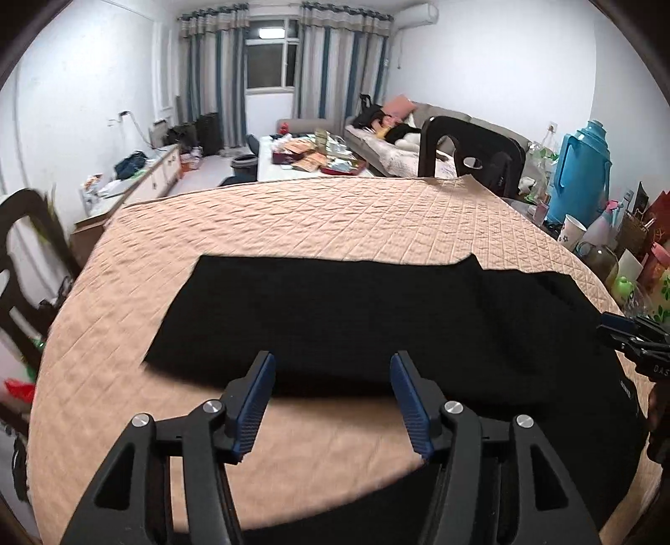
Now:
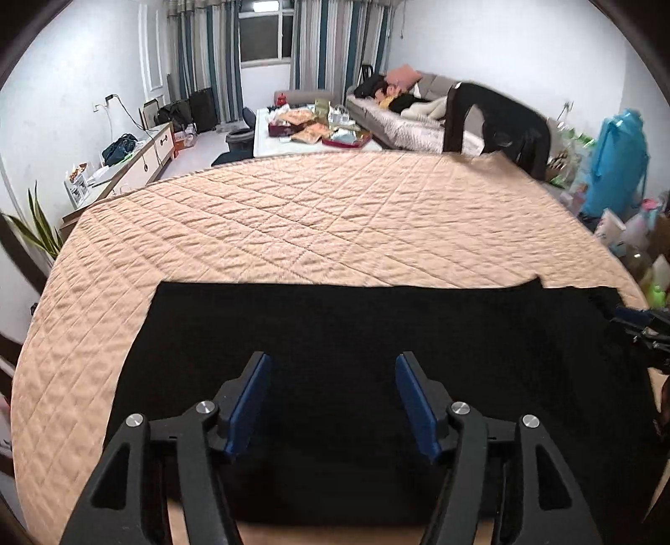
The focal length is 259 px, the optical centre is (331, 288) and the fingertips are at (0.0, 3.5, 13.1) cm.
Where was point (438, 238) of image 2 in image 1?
[399, 236]
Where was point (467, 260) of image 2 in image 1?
[420, 249]
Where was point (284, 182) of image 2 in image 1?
[289, 198]
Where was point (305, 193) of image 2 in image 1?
[304, 206]
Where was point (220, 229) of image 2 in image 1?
[243, 226]
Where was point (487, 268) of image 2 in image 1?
[436, 255]
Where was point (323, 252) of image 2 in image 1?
[315, 241]
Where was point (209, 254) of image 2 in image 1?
[236, 241]
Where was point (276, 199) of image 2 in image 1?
[283, 209]
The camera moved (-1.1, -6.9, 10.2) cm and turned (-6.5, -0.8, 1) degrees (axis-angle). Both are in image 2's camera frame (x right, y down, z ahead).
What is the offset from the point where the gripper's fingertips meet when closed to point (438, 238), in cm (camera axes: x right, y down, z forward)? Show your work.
Same point in image 1: (399, 236)
Lens distortion: small
With the camera's turn undone = (399, 236) rotated by (6.5, 0.8, -1) degrees = (404, 203)
Parallax in y = 203 − 238 = -35 px
Pixels from centre = 203 − 288 = -85 px
Depth = (focal length × move down − pixels from centre × move ahead) / parallax = (259 × (-6.9) − (-85) × 10.2) / (-35) = (-1787.1 − (-867)) / (-35) = -920.1 / (-35) = 26.3 cm
Right of the camera ≈ 11.8 cm
Down from the camera ≈ -5.5 cm
Offset = (right, down, depth) − fingertips = (11.8, -5.5, 26.3) − (0.0, 3.5, 13.1) = (11.8, -9.0, 13.2) cm
Is that point where the fingertips would close? no
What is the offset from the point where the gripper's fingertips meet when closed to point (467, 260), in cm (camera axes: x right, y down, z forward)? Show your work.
Same point in image 1: (420, 249)
Lens distortion: significant, but it mostly cancels in the depth
With the camera's turn undone = (420, 249) rotated by (6.5, 0.8, -1) degrees = (425, 216)
Parallax in y = 216 − 260 = -44 px
Pixels from centre = 216 − 288 = -72 px
Depth = (focal length × move down − pixels from centre × move ahead) / parallax = (259 × (-6.9) − (-72) × 10.2) / (-44) = (-1787.1 − (-734.4)) / (-44) = -1052.7 / (-44) = 23.9 cm
Right of the camera ≈ 14.1 cm
Down from the camera ≈ -2.9 cm
Offset = (right, down, depth) − fingertips = (14.1, -2.9, 23.9) − (0.0, 3.5, 13.1) = (14.1, -6.4, 10.8) cm
Is that point where the fingertips would close? no
